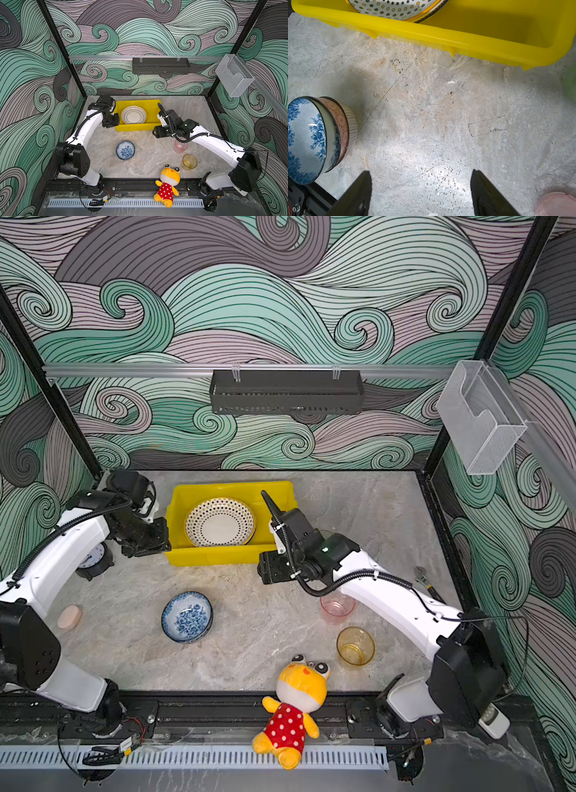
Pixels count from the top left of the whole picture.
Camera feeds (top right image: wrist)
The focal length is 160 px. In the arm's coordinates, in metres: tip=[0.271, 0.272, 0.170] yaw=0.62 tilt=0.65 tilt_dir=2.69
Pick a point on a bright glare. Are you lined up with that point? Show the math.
Bright glare: at (422, 153)
Going straight down, the gripper lands at: (453, 133)
Error right in the picture ≈ -0.052 m
Error up in the picture ≈ -0.033 m
Picture right, in the arm's axes = (cos(yaw), sin(yaw)) = (cos(0.62), sin(0.62)) = (0.814, 0.581)
Picture up, in the arm's axes = (-sin(yaw), cos(yaw)) = (-0.581, 0.814)
Move = error right × picture right + error up × picture up = -0.052 × (0.814, 0.581) + (-0.033) × (-0.581, 0.814) = (-0.023, -0.057) m
New position = tip + move = (0.271, 0.272) + (-0.023, -0.057) = (0.248, 0.215) m
Length of the move = √((-0.023)² + (-0.057)²) = 0.061 m
Lined up (within 0.02 m)? 0.061 ≥ 0.02, so no
